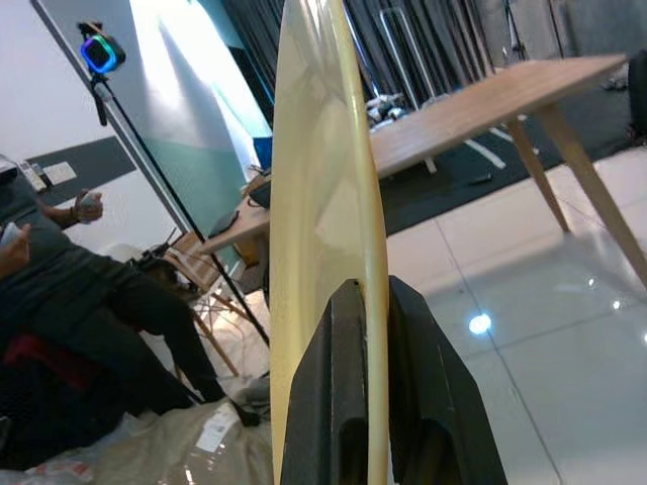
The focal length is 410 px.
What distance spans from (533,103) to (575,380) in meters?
0.64

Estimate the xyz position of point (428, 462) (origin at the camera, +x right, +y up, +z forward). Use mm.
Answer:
(17, -36, 65)

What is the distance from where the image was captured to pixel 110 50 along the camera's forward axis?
3.549ft

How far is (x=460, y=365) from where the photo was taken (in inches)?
2.93

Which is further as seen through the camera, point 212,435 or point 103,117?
point 103,117

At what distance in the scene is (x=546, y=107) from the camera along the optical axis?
37.52 inches

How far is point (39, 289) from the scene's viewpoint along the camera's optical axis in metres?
1.07

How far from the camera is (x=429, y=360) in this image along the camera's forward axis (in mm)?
72

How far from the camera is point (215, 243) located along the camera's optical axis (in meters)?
1.09

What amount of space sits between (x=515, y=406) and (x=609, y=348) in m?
0.27

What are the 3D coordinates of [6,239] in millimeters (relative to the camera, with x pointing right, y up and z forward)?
(-681, -7, 874)

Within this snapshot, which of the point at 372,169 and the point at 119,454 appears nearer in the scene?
the point at 372,169

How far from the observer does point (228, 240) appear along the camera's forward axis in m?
1.08

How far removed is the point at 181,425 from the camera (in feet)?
3.14

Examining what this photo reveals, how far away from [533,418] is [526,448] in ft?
0.23

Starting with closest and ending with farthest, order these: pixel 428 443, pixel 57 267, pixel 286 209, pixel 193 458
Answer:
pixel 428 443 < pixel 286 209 < pixel 193 458 < pixel 57 267

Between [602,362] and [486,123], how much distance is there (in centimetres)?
61.7
